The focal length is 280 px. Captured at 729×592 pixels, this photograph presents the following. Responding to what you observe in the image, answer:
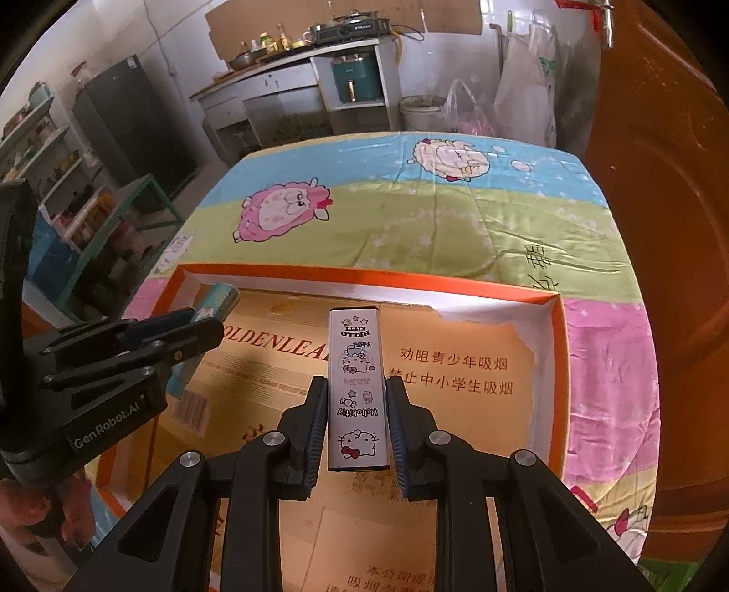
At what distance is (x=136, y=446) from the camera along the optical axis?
0.534 ft

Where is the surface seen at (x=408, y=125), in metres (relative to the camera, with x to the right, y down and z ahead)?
(0.270, -1.016, 1.277)

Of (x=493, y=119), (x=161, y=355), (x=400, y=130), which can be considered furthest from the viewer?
(x=400, y=130)

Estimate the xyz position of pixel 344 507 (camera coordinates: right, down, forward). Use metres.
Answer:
(-0.008, 0.106, 0.126)

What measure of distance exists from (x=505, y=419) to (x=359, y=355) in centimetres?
9.0

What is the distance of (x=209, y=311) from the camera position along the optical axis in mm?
161

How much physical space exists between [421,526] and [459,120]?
3.636 feet

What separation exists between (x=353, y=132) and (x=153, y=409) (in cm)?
168.1

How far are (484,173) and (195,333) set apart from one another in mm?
298

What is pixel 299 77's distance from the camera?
1.029 m

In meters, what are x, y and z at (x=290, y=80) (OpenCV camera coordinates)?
(-0.350, -1.184, 1.047)

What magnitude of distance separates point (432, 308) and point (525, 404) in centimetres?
8.4

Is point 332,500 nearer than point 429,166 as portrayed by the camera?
Yes

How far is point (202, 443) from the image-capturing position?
15.5cm

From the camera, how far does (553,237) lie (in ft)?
0.637

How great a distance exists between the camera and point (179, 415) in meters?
0.169

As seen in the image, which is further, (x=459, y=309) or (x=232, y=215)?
(x=232, y=215)

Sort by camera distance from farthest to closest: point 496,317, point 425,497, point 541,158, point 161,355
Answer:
point 541,158
point 496,317
point 161,355
point 425,497

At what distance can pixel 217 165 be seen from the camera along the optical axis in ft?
6.705

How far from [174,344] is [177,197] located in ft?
8.385

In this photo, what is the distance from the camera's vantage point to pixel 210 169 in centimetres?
205.7

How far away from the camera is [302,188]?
11.71 inches

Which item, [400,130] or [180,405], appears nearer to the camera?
[180,405]
